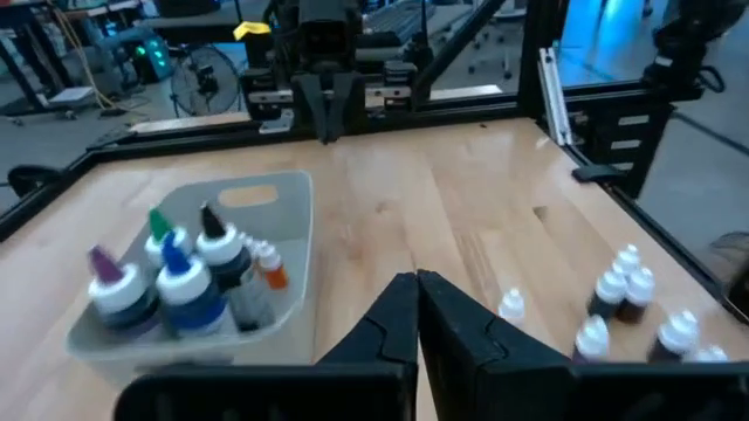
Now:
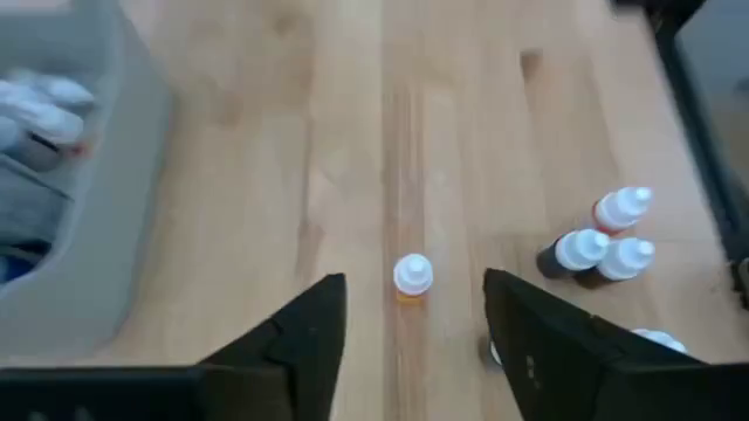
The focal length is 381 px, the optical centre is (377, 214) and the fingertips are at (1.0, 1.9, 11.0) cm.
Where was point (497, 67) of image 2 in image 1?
[521, 217]
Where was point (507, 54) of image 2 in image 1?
[525, 210]
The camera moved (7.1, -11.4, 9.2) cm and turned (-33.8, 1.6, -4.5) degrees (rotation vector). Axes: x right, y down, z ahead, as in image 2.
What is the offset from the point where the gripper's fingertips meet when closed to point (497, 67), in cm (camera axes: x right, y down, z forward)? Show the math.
Match in image 1: (521, 217)
Lens distortion: small
With the camera's turn undone = (521, 217) rotated by (33.8, -1.6, 4.5) degrees = (543, -20)
Disparity in y = -20 - 67 = -87 px
Pixels from centre = -20 - 214 = -234 px
Depth = (focal length * move down - pixels from centre * move ahead) / disparity = (381 * (-11.4) - (-234) * 9.2) / (-87) = (-4343.4 - (-2152.8)) / (-87) = -2190.6 / (-87) = 25.2 cm
Right of the camera ~ 8.1 cm
Down from the camera ~ -9.9 cm
From the fingertips = (right, down, depth) - fingertips = (8.1, -9.9, 25.2) - (1.0, 1.9, 11.0) = (7.1, -11.8, 14.2) cm
Would closing now pinch that exact spot? no
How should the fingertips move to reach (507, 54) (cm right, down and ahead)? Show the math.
Match in image 1: (525, 210)
Lens distortion: small
With the camera's turn undone = (525, 210) rotated by (33.8, -1.6, 4.5) degrees = (550, -30)
Disparity in y = -30 - 54 = -84 px
Pixels from centre = -30 - 214 = -244 px
Depth = (focal length * move down - pixels from centre * move ahead) / disparity = (381 * (-11.4) - (-244) * 9.2) / (-84) = (-4343.4 - (-2244.8)) / (-84) = -2098.6 / (-84) = 25.0 cm
Right of the camera = (x - centre x) * depth / focal length = (507 - 377) * 25.0 / 381 = 8.5 cm
Down from the camera = (y - centre y) * depth / focal length = (54 - 214) * 25.0 / 381 = -10.5 cm
From the fingertips = (right, down, depth) - fingertips = (8.5, -10.5, 25.0) - (1.0, 1.9, 11.0) = (7.5, -12.4, 14.0) cm
Would closing now pinch that exact spot? no
